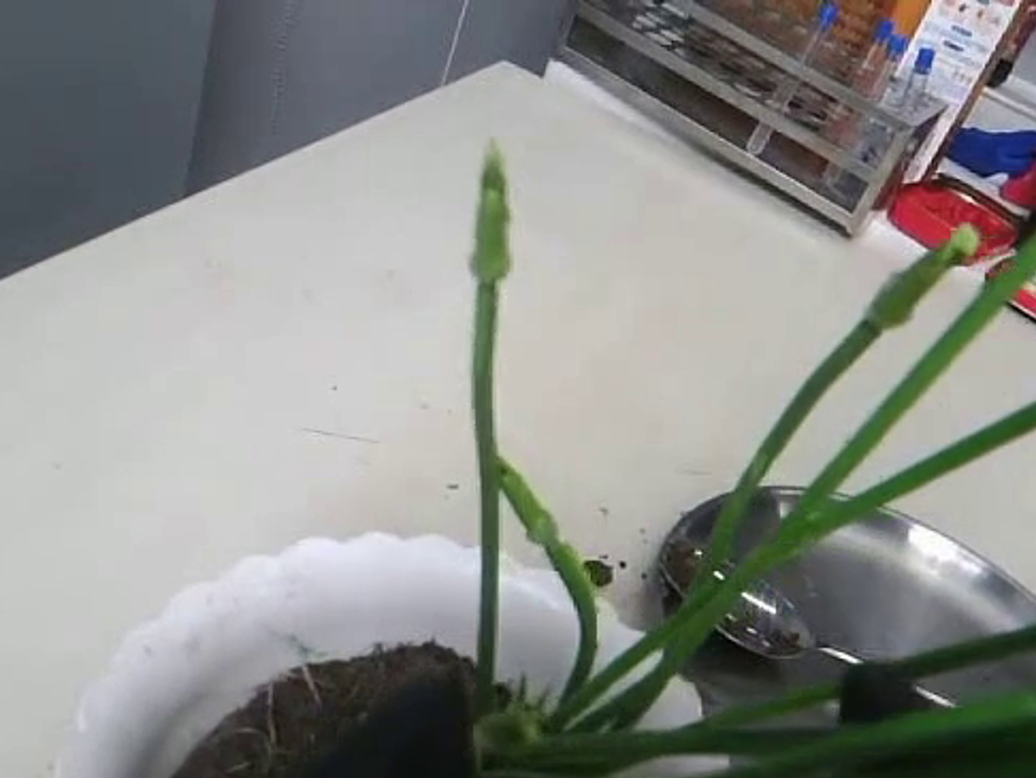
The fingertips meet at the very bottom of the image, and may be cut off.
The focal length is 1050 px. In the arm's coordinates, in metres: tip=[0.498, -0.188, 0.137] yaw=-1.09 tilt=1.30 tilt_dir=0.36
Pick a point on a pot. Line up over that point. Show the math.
Pot: at (199, 640)
Spot straight below the gripper: below the picture
Offset right in the picture ≈ -0.060 m
Offset up in the picture ≈ 0.067 m
Picture right, in the arm's axes = (cos(yaw), sin(yaw)) = (cos(-1.09), sin(-1.09)) = (0.462, -0.887)
Picture up, in the arm's axes = (-sin(yaw), cos(yaw)) = (0.887, 0.462)
Move = offset right × picture right + offset up × picture up = -0.060 × (0.462, -0.887) + 0.067 × (0.887, 0.462) = (0.032, 0.084) m
Goal = tip + move = (0.498, -0.188) + (0.032, 0.084) = (0.530, -0.104) m
Distance to move = √(0.032² + 0.084²) = 0.090 m
Already lined up (within 0.02 m)? 0.090 ≥ 0.02, so no
